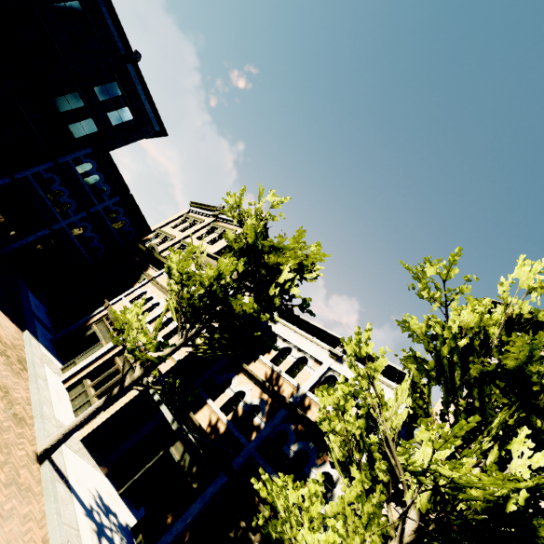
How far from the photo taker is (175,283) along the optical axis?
9.10 m

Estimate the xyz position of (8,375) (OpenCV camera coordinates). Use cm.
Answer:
(-835, 328, 941)

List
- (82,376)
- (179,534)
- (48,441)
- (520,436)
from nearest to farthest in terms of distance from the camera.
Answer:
(520,436) → (48,441) → (179,534) → (82,376)

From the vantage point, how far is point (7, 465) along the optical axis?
21.5ft

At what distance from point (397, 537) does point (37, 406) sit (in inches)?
411

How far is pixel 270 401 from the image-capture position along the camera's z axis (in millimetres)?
11774

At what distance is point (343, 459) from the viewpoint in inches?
286

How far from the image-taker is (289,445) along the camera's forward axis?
402 inches

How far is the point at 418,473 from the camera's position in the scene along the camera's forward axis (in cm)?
417

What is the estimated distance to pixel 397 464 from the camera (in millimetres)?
6140

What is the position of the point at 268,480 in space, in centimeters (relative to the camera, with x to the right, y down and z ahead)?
(-7, 424, 617)

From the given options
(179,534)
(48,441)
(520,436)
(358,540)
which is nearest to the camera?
(520,436)

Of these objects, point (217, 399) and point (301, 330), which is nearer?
point (217, 399)

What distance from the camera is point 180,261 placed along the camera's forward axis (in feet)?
29.4

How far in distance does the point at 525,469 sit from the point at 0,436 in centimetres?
1029

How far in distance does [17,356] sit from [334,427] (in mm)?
11776

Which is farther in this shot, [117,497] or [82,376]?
[82,376]

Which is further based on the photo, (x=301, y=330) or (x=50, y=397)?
(x=301, y=330)

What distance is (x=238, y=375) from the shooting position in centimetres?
1316

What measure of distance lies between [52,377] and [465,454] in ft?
47.9

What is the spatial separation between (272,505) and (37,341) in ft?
44.9

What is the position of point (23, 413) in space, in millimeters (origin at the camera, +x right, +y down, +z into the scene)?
(-7251, 4108, 8694)

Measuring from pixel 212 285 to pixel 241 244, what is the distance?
274 centimetres
